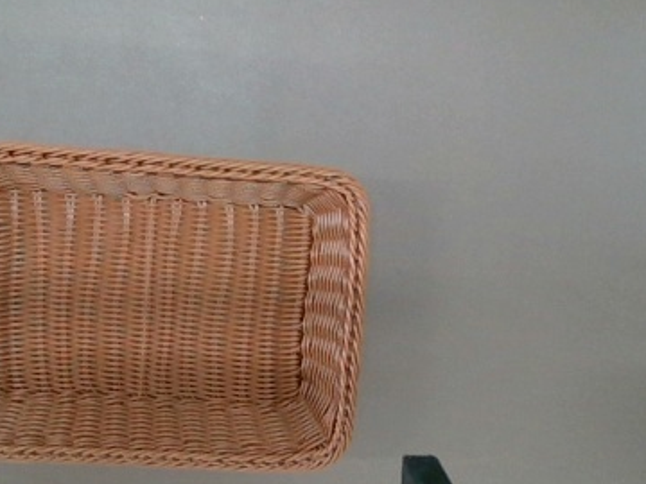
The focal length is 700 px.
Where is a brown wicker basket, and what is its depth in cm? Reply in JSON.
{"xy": [155, 309], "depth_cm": 59.6}
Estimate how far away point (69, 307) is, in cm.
59.0
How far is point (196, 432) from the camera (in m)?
0.568
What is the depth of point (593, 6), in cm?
60.1
